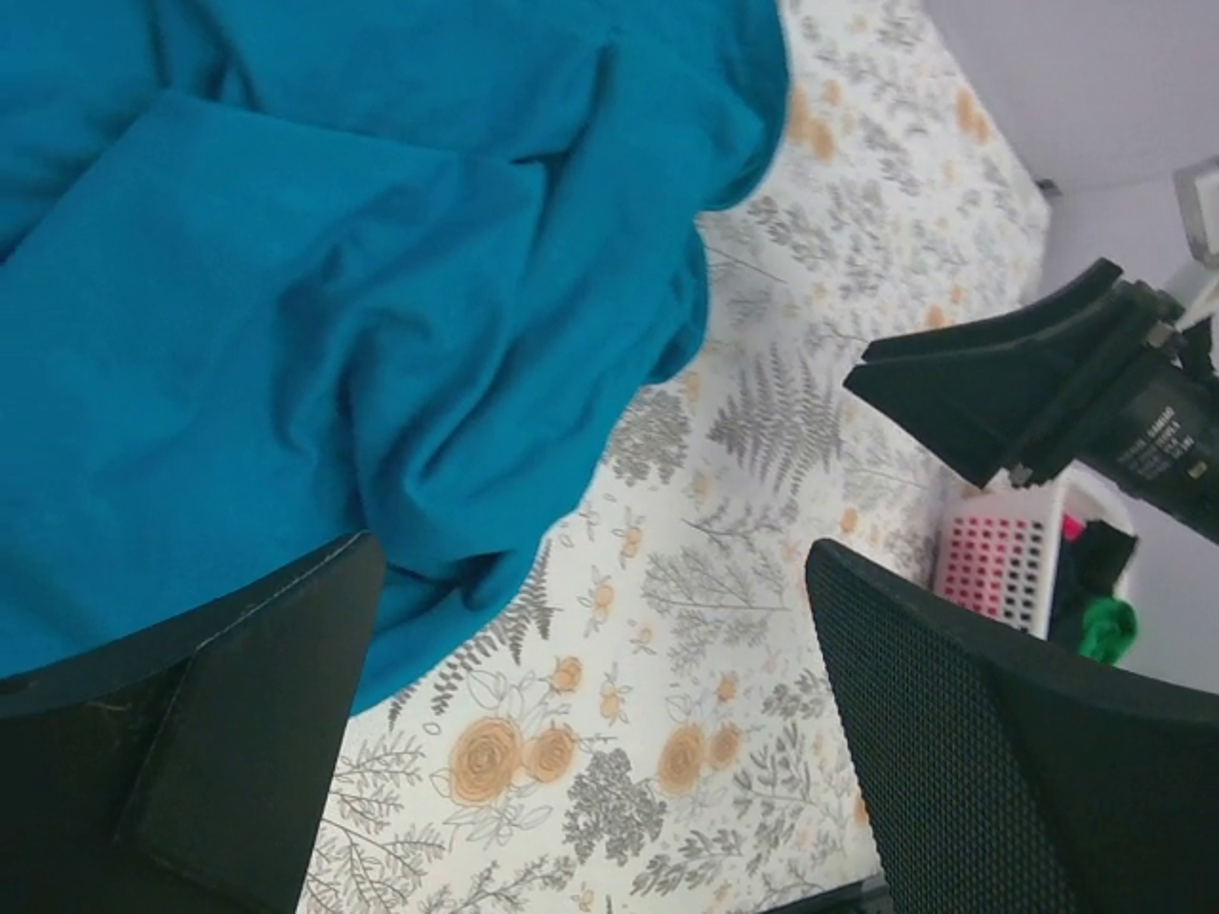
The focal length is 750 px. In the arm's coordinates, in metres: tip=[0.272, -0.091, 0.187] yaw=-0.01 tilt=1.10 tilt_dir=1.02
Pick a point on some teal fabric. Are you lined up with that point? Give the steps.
Teal fabric: at (353, 265)
Going straight down, the gripper lands at: (262, 510)
Offset right in the picture ≈ 0.019 m
Offset up in the picture ≈ 0.085 m
Picture right, in the arm's axes = (cos(yaw), sin(yaw)) = (cos(-0.01), sin(-0.01)) = (1.000, -0.010)
Picture up, in the arm's axes = (-sin(yaw), cos(yaw)) = (0.010, 1.000)
Move = offset right × picture right + offset up × picture up = 0.019 × (1.000, -0.010) + 0.085 × (0.010, 1.000) = (0.020, 0.085) m
New position = tip + move = (0.272, -0.091) + (0.020, 0.085) = (0.292, -0.006) m
Distance to move = √(0.020² + 0.085²) = 0.087 m
Lined up (within 0.02 m)? 0.087 ≥ 0.02, so no
